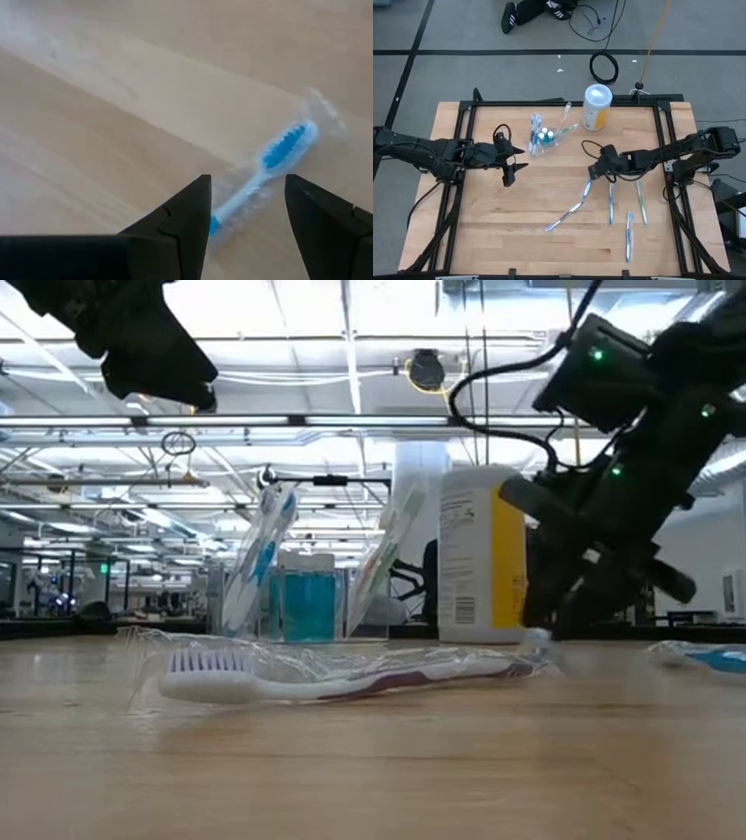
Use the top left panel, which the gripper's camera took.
Please find the distance between the wrapped blue toothbrush located at (273,168) and the gripper's fingertips. In meters, please. Use a full sentence. The gap between the jaw tips and the wrapped blue toothbrush located at (273,168) is about 0.022 m.
